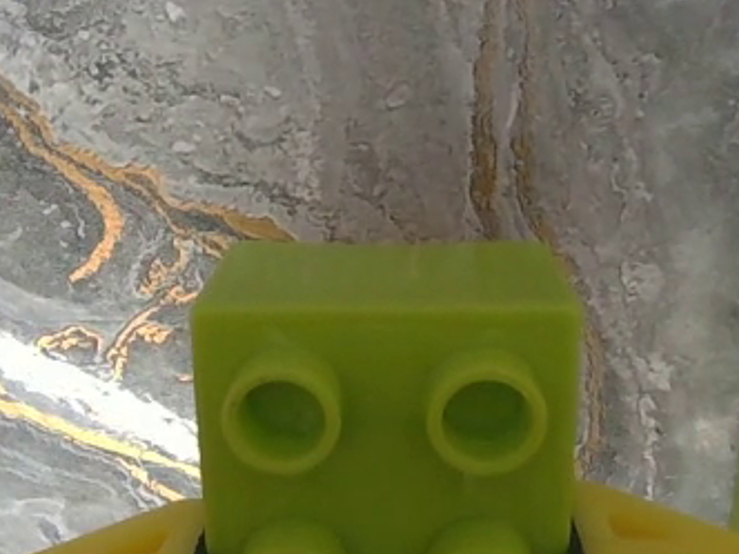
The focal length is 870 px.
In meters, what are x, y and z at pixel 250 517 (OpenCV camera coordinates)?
(-0.011, 0.021, 0.080)

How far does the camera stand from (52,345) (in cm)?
13.4

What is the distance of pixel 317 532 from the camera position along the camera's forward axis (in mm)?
79

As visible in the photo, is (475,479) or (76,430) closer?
(475,479)

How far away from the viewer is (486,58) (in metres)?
0.120

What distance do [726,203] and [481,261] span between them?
2.30 inches

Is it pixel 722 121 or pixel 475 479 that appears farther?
pixel 722 121

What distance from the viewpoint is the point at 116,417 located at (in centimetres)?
13.8

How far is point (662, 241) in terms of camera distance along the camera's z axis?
12.8 cm

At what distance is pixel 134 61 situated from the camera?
4.74 inches

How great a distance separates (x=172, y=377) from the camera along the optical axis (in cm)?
13.6

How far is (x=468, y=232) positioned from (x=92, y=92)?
0.189 ft

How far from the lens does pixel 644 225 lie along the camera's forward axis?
5.01 inches

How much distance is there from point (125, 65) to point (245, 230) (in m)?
0.029

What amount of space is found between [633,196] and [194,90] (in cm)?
6.5

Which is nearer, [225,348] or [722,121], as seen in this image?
[225,348]

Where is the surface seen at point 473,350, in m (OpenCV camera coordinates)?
(0.009, 0.006, 0.074)
